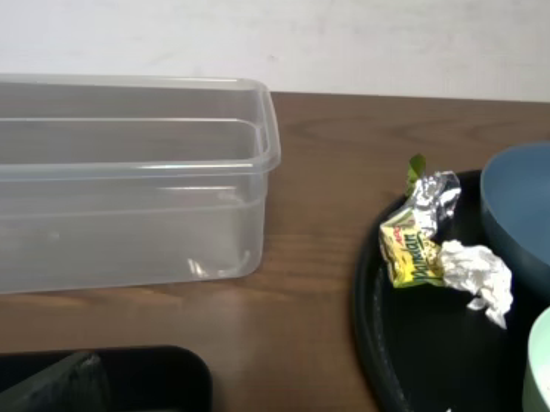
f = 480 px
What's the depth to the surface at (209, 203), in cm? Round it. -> 29
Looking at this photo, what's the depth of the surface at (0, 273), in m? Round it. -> 0.32
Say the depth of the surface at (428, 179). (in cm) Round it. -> 37
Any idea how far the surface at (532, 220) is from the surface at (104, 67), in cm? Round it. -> 50
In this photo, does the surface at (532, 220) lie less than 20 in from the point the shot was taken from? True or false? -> True
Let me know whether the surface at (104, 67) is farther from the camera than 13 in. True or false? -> True
